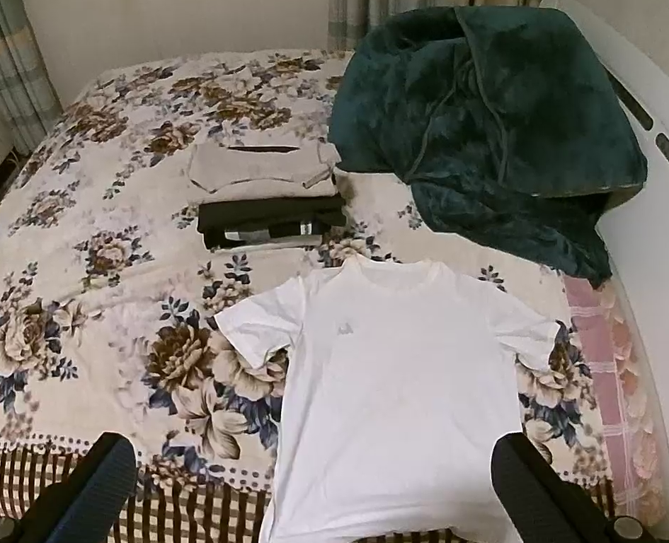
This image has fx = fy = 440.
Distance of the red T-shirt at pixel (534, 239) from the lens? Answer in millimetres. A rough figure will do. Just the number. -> Red T-shirt not found.
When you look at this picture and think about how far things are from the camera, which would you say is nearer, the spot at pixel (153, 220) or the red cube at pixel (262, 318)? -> Not visible.
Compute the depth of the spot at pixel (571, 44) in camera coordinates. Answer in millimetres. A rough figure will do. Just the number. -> 860
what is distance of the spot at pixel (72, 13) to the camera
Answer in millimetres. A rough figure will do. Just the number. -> 1483
